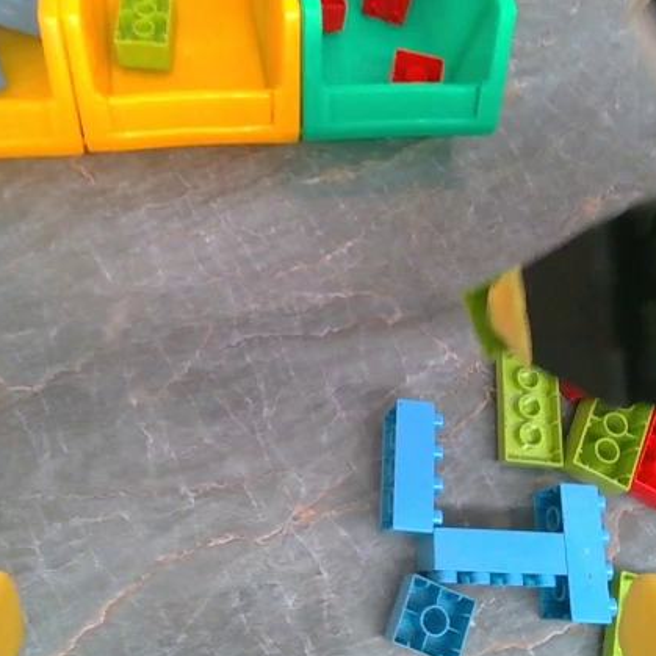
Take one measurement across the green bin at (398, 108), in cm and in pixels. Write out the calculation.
Actual span ≈ 12.0 cm
Edge pixels: (302, 68), (506, 68)
Span in pixels = 506 − 302 = 204 px
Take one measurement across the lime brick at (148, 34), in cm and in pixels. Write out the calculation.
Actual span ≈ 3.5 cm
Edge pixels: (113, 33), (171, 35)
Span in pixels = √((171 − 113)² + (35 − 33)²) = 58 px
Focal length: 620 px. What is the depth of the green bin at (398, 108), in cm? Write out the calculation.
Distance from the camera = focal length × actual span / span in pixels = 620 × 12.0 / 204 = 36.5 cm
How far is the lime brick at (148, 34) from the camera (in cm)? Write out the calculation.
Distance from the camera = focal length × actual span / span in pixels = 620 × 3.5 / 58 = 37.4 cm
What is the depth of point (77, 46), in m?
0.309
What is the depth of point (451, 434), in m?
0.334
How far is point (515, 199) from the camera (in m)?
0.393
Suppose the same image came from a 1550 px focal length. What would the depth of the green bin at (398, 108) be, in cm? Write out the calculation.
Distance from the camera = focal length × actual span / span in pixels = 1550 × 12.0 / 204 = 91.2 cm
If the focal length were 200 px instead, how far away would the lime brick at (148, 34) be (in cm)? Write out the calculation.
Distance from the camera = focal length × actual span / span in pixels = 200 × 3.5 / 58 = 12.1 cm
